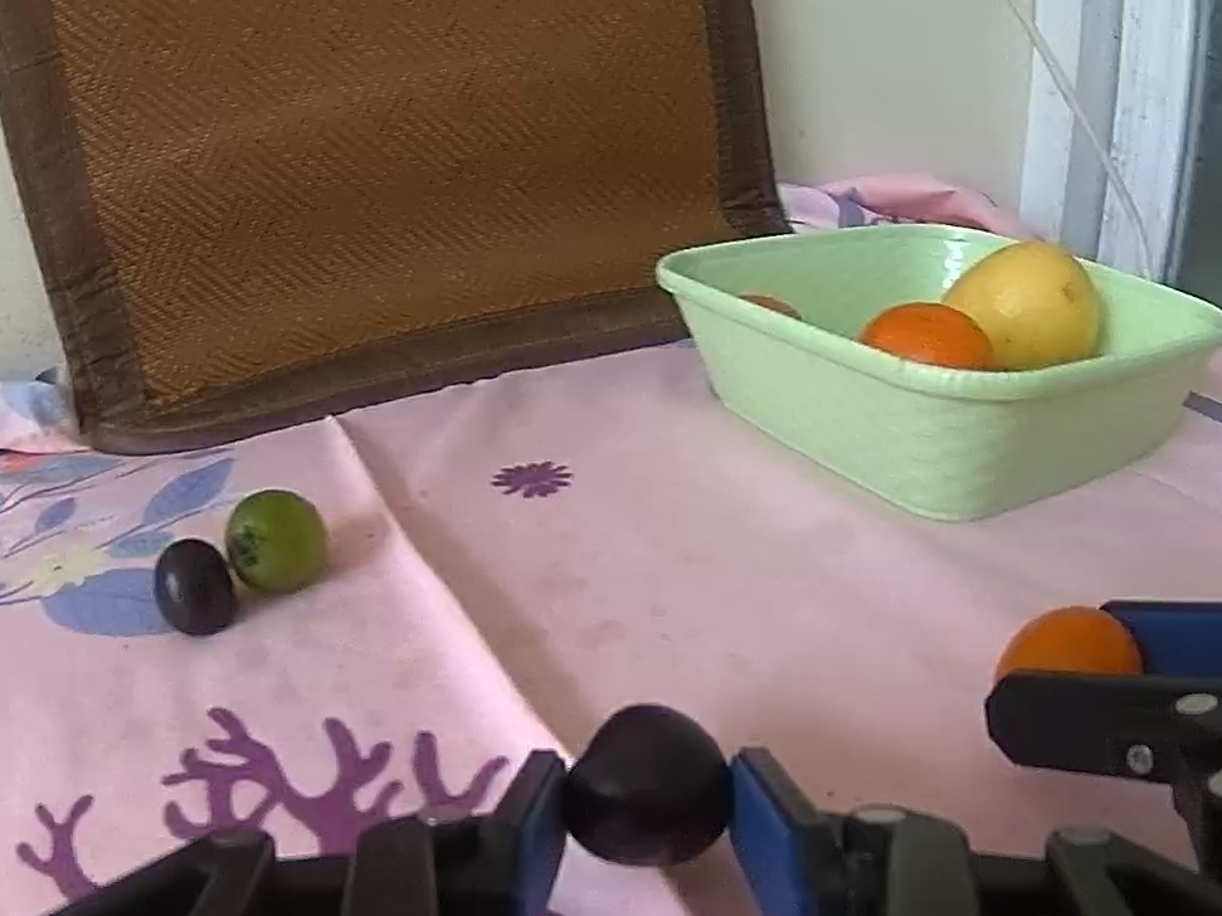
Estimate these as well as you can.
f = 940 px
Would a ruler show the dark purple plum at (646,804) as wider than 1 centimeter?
Yes.
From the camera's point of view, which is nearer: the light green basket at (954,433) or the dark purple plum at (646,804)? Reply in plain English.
Looking at the light green basket at (954,433) and the dark purple plum at (646,804), the camera sits closer to the dark purple plum.
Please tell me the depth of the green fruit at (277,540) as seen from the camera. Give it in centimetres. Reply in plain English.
The z-distance from the camera to the green fruit at (277,540) is 23.5 centimeters.
